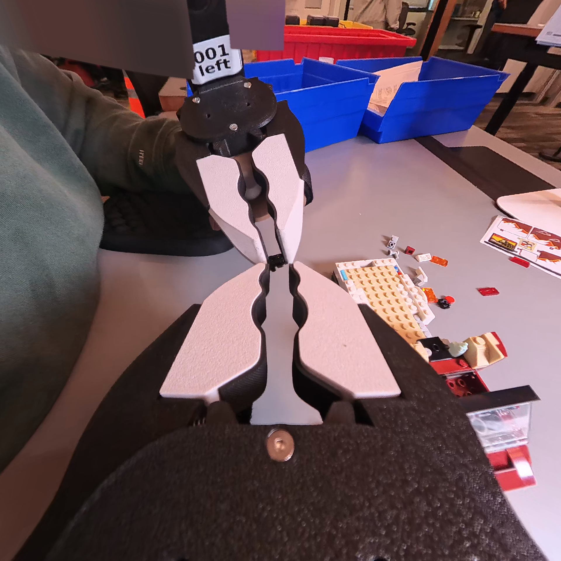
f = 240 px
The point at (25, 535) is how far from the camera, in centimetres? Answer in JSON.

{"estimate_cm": 12.7}

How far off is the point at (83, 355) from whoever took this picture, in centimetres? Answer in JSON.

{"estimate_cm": 19.2}

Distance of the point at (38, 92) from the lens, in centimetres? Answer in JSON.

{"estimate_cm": 23.8}

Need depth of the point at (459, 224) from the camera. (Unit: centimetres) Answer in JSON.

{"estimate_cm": 31.7}

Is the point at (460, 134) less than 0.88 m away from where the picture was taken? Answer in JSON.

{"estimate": true}

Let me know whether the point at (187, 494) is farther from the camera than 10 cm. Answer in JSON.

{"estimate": false}

